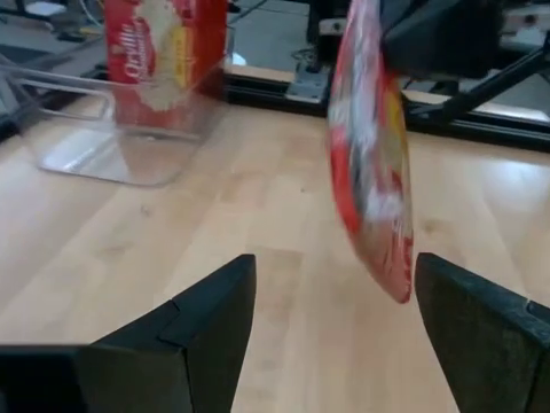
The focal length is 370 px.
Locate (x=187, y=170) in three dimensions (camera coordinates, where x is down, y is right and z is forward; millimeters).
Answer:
(-38, -92, 403)

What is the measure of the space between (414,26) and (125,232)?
0.266m

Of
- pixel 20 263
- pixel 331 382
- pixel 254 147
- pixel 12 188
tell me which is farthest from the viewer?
pixel 254 147

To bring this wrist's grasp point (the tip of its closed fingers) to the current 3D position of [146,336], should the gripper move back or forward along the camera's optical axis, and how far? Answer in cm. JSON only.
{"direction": "back", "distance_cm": 4.6}

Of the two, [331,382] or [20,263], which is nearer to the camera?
[331,382]

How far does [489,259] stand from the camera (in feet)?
1.035

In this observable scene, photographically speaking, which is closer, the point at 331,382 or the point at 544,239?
the point at 331,382

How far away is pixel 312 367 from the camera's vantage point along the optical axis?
23.0 centimetres

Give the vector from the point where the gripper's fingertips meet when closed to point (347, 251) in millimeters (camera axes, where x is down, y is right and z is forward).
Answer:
(19, 44, 207)

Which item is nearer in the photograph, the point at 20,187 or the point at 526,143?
the point at 20,187

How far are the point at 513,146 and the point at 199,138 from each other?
42.8 cm

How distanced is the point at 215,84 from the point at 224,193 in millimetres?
175

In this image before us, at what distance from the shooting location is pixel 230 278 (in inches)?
3.47

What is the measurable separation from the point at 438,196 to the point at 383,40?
261 millimetres

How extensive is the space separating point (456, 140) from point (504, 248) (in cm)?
22.3

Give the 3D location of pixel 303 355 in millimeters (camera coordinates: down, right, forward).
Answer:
(95, 18, 237)

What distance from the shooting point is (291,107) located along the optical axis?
533mm

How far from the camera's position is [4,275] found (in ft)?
0.913

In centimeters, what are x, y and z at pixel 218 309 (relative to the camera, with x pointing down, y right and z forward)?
(2.0, -1.1, 7.4)

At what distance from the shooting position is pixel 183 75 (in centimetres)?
38.8

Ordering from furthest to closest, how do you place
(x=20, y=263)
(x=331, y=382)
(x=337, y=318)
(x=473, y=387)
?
(x=20, y=263) > (x=337, y=318) > (x=331, y=382) > (x=473, y=387)

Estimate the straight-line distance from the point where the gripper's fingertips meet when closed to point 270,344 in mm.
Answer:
153

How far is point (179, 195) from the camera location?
0.367 metres

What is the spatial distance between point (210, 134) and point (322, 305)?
0.282m

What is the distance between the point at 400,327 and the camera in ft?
0.840

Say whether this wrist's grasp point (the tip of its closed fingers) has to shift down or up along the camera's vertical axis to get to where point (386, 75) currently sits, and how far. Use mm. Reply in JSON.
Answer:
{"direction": "up", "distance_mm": 83}

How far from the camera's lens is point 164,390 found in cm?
5.4
